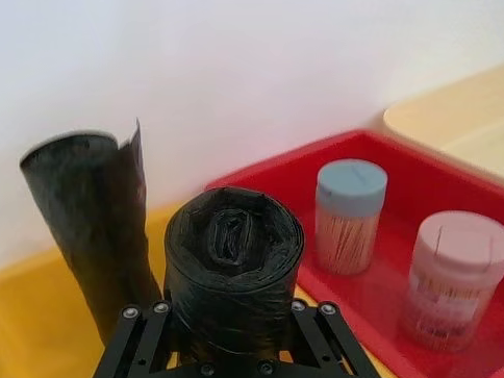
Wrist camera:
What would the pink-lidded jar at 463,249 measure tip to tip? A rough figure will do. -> 9 centimeters
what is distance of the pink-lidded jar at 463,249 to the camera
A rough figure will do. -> 23 centimeters
